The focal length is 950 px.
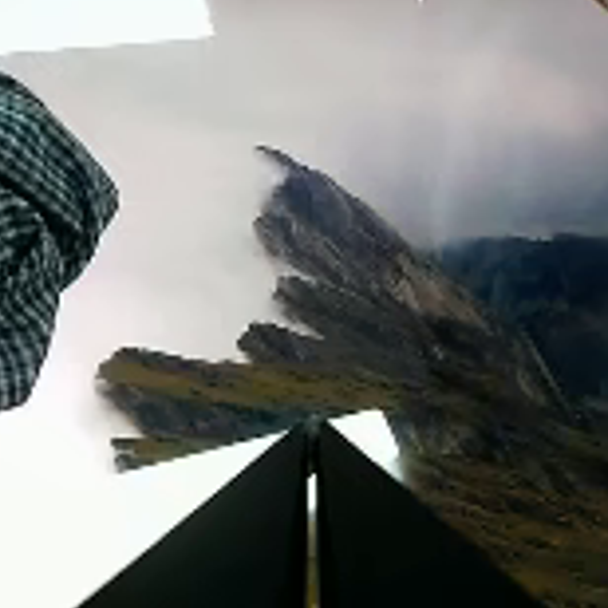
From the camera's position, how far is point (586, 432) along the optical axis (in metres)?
0.744

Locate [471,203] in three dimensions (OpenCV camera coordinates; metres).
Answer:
(0.152, -0.091, 0.864)

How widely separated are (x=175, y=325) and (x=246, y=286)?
71mm

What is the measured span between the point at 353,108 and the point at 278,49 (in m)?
0.101

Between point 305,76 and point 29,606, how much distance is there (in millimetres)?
563

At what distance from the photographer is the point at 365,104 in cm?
91.1

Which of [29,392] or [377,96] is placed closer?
[29,392]

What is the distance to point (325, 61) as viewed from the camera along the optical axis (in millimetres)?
938

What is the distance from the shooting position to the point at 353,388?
716 millimetres

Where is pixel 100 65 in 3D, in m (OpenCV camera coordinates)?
(-0.187, -0.220, 0.871)

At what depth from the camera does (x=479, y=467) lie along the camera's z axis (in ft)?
2.305

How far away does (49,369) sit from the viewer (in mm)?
658

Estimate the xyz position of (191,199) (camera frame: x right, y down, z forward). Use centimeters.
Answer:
(-9.3, -8.7, 78.8)

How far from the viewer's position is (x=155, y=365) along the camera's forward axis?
682 millimetres

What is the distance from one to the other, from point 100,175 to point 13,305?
0.124 metres

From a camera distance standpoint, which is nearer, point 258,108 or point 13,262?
point 13,262

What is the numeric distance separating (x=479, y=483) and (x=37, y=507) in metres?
0.313

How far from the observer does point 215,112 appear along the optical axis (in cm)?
85.9

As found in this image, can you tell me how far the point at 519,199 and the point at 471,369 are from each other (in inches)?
8.12

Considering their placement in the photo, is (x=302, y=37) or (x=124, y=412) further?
(x=302, y=37)

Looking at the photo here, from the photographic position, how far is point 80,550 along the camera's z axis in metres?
0.582
